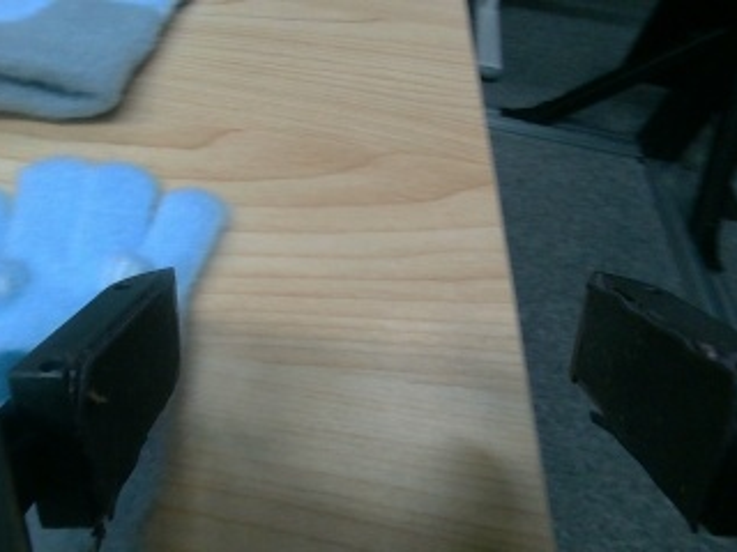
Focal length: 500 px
[request] How far off is the surface at [466, 129] from whoever took this picture? Report lengths in centimeters. Just the number.
[reply] 19.1
[request] From where this photo was taken, how far away is the surface at [335, 148]? Report lengths in centimeters. Just the number.
[reply] 17.2
[request] Please determine how far apart the surface at [169, 362] and the surface at [335, 148] are. Report lengths in centimeters. Just the number.
[reply] 10.6
[request] How far off is the surface at [169, 362] from whoever took this picture? Report lengths in centimeters. Just the number.
[reply] 8.9
